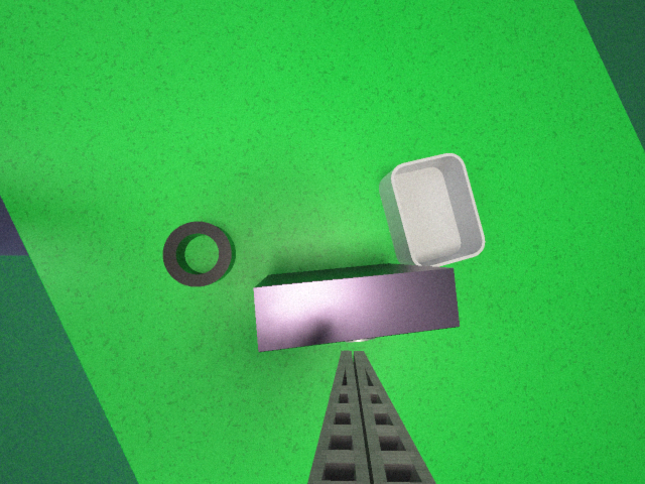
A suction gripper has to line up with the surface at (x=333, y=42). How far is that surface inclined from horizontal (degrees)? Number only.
0
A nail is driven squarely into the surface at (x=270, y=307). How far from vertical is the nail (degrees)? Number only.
0
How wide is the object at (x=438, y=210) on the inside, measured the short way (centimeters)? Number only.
6.1
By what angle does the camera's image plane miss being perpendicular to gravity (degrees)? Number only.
7
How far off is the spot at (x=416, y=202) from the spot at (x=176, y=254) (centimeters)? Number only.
21.0
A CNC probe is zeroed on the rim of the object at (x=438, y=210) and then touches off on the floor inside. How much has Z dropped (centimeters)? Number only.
2.9
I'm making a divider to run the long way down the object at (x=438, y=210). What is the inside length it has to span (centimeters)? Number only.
8.4
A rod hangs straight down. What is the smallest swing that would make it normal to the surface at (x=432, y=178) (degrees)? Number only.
0
